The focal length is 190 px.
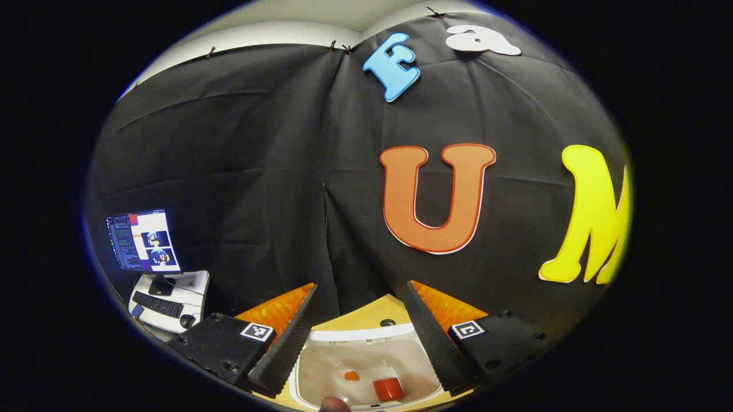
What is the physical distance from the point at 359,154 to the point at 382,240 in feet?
1.05

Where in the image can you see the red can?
(389,388)

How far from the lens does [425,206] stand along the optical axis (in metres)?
0.42

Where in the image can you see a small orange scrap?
(351, 376)

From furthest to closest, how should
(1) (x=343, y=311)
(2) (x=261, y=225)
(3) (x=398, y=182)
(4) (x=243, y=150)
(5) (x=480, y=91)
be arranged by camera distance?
(1) (x=343, y=311) > (2) (x=261, y=225) > (4) (x=243, y=150) > (3) (x=398, y=182) > (5) (x=480, y=91)

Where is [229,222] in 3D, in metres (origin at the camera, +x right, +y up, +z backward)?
(-0.555, -0.057, -0.599)

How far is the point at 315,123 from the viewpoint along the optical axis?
25.08 inches

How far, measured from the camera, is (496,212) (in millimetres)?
293

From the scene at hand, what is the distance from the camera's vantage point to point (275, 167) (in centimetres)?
62.5

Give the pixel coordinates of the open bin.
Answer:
(321, 372)

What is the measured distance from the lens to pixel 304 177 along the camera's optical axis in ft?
2.23

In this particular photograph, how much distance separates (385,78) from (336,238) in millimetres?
707

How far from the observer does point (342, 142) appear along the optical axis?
62.4 cm

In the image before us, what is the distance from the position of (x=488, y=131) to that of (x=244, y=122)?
2.556 feet

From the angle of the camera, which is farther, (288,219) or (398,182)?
(288,219)

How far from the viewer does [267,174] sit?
61.9 cm

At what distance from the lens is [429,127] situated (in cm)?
38.7

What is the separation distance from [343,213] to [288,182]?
0.26m

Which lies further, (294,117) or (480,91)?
(294,117)

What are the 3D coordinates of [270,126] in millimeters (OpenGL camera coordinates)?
(-364, 367, -569)
